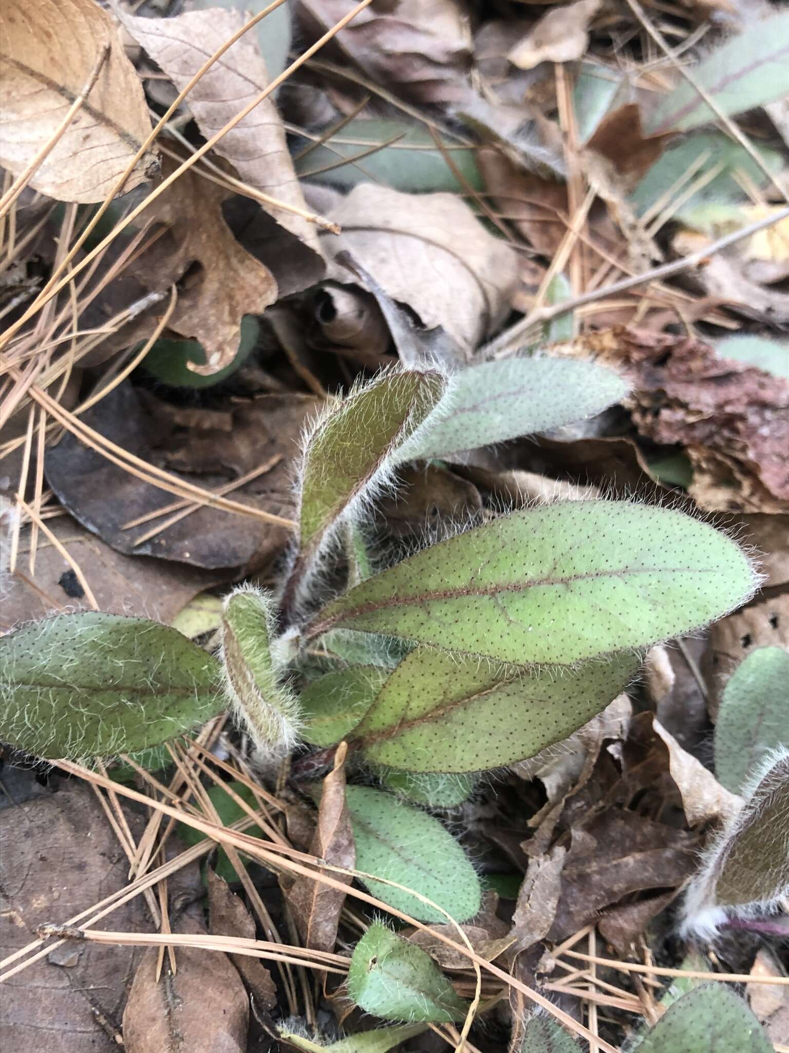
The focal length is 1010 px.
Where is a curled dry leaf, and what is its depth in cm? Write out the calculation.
Location: (197, 465)
Opposite edges: (48, 479), (289, 477)
Apparent size = sqrt((289 - 48)^2 + (479 - 477)^2) = 241 px
Actual size: about 4.6 cm
Depth = focal length * actual size / apparent size = 1010 * 4.6 / 241 = 19.3 cm
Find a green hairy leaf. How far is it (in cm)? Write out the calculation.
Location: (555, 583)
Opposite edges: (318, 615), (747, 564)
Apparent size = sqrt((747 - 318)^2 + (615 - 564)^2) = 432 px
Actual size: about 6.3 cm
Depth = focal length * actual size / apparent size = 1010 * 6.3 / 432 = 14.7 cm
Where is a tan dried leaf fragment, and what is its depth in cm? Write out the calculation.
Location: (228, 98)
Opposite edges: (176, 18), (319, 252)
Apparent size = sqrt((319 - 176)^2 + (252 - 18)^2) = 274 px
Actual size: about 5.0 cm
Depth = focal length * actual size / apparent size = 1010 * 5.0 / 274 = 18.4 cm
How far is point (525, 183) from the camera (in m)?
0.241
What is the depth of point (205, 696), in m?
0.167
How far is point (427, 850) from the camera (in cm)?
15.8
